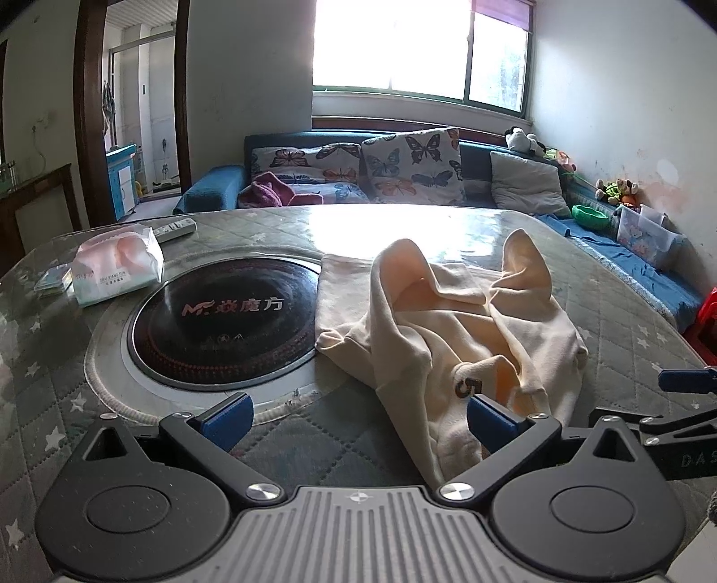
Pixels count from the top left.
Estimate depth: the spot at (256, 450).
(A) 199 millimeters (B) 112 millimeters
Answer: A
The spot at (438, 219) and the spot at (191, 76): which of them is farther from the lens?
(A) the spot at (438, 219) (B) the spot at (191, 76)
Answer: B
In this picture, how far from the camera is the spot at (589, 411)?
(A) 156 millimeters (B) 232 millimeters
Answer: B
